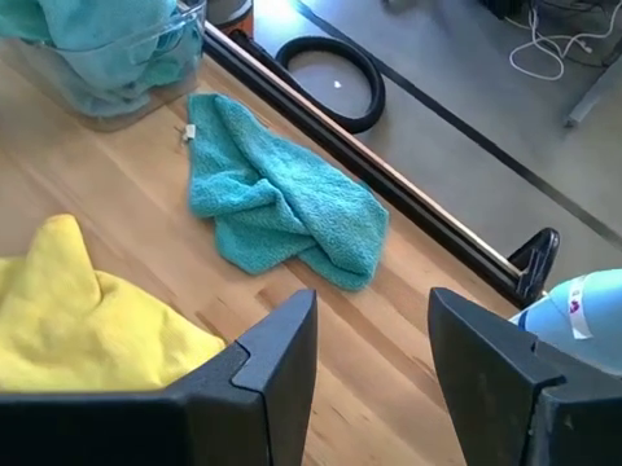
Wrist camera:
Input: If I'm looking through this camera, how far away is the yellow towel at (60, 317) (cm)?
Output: Approx. 32.1 centimeters
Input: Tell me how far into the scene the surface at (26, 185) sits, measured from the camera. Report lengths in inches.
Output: Approx. 16.0 inches
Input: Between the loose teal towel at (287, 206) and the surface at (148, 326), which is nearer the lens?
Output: The surface at (148, 326)
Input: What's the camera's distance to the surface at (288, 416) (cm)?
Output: Approx. 7.1 centimeters
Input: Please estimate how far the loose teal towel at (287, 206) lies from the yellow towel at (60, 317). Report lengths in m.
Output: Approx. 0.200 meters
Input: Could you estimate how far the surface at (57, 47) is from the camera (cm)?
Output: Approx. 38.4 centimeters
